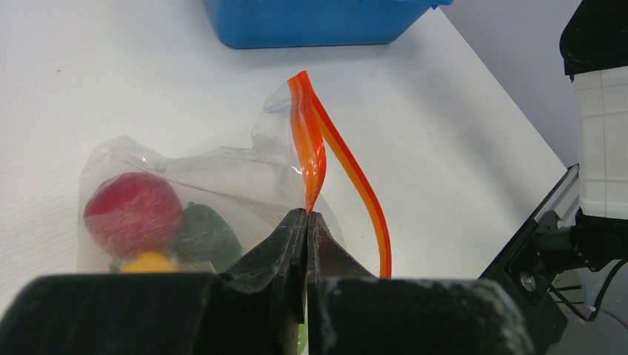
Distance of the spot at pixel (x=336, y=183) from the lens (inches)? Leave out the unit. 16.6
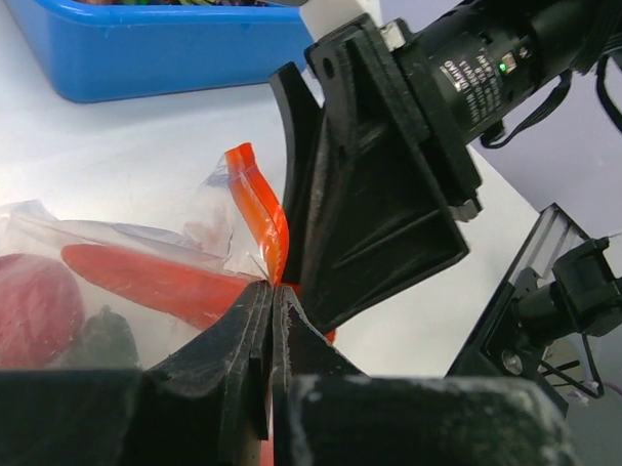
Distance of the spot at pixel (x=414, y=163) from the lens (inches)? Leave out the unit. 6.9
